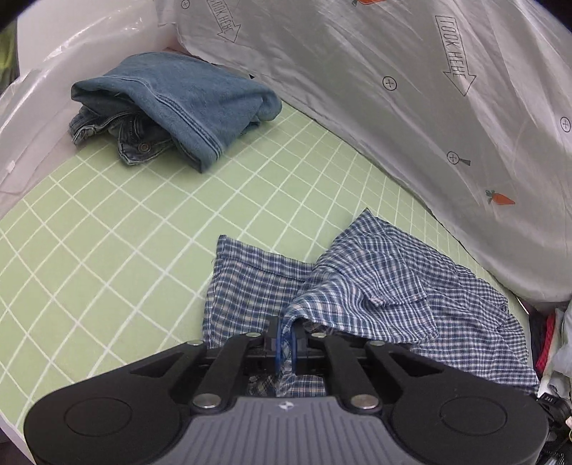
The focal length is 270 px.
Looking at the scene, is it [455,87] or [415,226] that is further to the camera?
[415,226]

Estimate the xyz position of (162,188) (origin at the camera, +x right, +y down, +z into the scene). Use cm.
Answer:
(-14.4, -8.1, 27.9)

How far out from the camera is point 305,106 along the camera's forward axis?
49.4cm

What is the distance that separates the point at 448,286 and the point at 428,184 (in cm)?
24.9

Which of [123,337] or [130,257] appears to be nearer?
[123,337]

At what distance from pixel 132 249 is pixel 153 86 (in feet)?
0.640

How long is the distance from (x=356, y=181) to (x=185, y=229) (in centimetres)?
30.8

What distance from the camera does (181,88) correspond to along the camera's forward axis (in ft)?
0.852

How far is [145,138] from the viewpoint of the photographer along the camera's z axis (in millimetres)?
280

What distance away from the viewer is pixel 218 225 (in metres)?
0.287

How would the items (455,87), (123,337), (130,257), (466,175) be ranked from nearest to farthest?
(123,337)
(130,257)
(455,87)
(466,175)

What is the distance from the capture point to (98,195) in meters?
0.240

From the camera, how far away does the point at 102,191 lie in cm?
24.4

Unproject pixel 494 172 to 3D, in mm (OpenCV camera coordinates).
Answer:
(409, -169, 386)

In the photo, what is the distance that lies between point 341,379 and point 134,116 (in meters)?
0.351

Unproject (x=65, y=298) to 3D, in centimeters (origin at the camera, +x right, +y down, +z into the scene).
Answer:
(-20.2, 3.7, 18.1)

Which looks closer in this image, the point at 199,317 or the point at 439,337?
the point at 199,317

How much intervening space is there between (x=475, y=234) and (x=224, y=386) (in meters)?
0.648

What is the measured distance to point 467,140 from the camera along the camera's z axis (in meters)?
0.377

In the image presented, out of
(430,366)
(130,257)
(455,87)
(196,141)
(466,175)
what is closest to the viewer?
(430,366)

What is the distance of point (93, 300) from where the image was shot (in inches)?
7.61

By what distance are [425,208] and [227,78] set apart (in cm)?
46.2

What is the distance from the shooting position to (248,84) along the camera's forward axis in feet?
1.066
